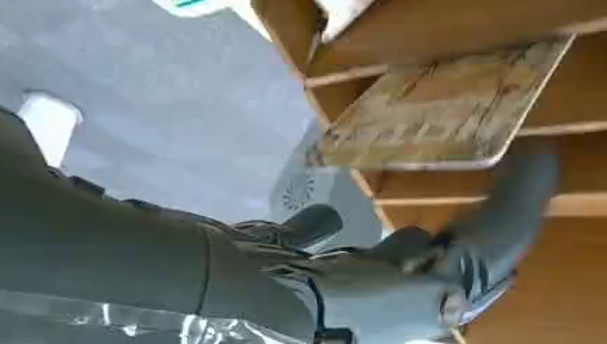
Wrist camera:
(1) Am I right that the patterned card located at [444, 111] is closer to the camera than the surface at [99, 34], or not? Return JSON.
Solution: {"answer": true}
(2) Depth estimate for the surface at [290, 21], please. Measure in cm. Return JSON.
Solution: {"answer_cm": 18.5}
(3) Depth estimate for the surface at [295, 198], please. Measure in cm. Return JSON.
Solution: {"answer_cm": 139.7}
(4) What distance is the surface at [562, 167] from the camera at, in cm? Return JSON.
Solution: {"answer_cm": 16.9}
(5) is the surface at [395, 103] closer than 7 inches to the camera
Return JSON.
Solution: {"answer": true}
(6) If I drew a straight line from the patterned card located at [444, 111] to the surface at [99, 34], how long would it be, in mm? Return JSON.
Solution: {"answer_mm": 2195}
